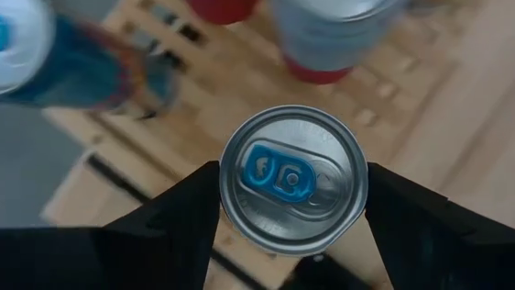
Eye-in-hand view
<question>In a vertically flipped version of this photo, is the blue can at (54,61) on the right or left?</question>
<answer>Left</answer>
<question>If I'm facing the camera, should I look to my right or left of the blue can at (54,61) to find the silver can at (294,165)?</question>
<answer>Left</answer>
<question>In top-left-origin pixel coordinates, is the y of the blue can at (54,61) minus the y of the silver can at (294,165) negative or positive?</question>
<answer>Negative</answer>
